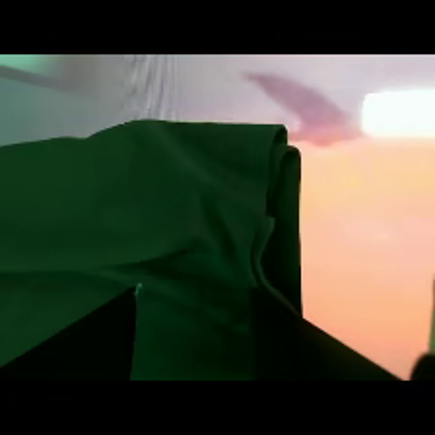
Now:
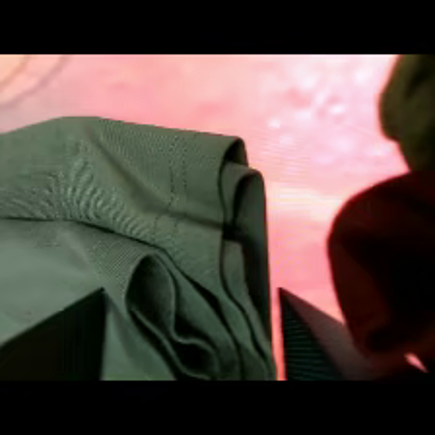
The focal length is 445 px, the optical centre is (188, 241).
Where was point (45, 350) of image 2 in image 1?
on the gripper
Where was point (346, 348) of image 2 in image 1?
on the gripper
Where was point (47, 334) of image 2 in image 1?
on the gripper
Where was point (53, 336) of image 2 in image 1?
on the gripper
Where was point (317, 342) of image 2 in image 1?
on the gripper
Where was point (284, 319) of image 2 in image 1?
on the gripper
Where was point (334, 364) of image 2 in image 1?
on the gripper
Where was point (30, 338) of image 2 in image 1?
on the gripper
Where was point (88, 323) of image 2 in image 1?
on the gripper
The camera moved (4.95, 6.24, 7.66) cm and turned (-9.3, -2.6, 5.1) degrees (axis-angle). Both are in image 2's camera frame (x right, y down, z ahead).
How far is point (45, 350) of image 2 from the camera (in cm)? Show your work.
Same point in image 1: it moves with the camera, so can't triangulate
Estimated depth ≈ 11.2 cm
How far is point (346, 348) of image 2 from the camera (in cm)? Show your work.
Same point in image 1: it moves with the camera, so can't triangulate
Estimated depth ≈ 11.7 cm
